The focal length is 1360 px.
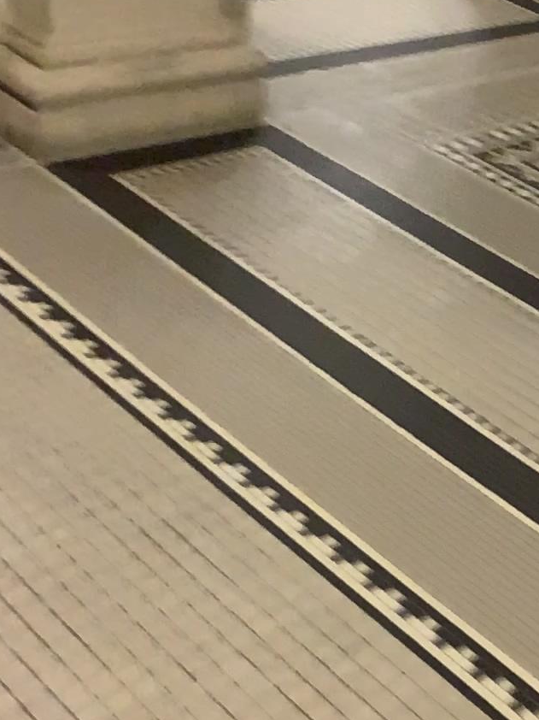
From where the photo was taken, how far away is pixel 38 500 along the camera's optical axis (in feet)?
7.39

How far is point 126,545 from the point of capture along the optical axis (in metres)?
2.18

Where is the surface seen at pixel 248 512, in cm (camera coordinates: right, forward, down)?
(-3, 229, 26)

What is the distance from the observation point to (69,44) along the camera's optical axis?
337cm

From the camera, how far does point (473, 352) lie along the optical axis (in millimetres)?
2836

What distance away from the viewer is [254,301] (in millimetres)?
2913

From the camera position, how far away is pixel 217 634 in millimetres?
2024

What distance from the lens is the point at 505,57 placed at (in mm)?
4572

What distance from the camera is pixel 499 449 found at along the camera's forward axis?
2.53 m

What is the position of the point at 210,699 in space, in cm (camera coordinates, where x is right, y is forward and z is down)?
(-8, 191, 48)

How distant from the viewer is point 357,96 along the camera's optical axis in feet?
13.3
